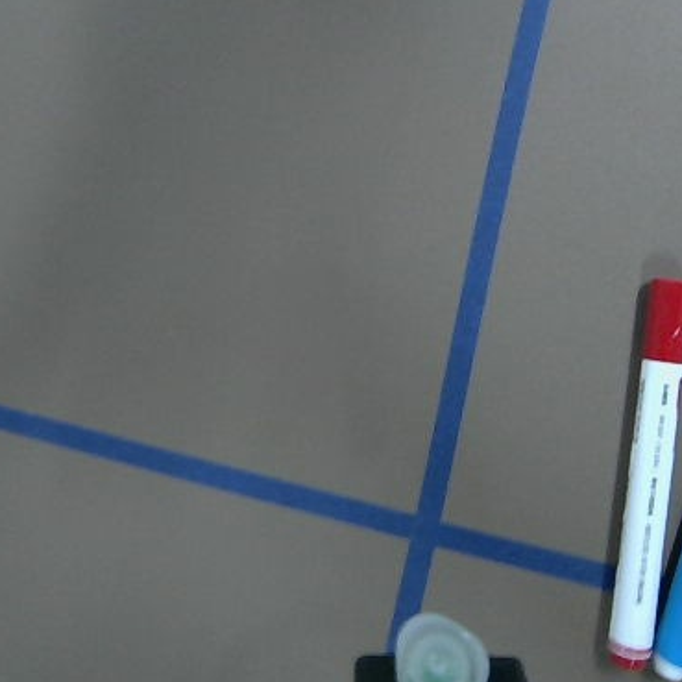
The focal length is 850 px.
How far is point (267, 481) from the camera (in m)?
0.346
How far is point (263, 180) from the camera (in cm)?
35.0
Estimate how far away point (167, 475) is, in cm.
35.1
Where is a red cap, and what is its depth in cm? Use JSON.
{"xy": [669, 298], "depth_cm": 31.7}
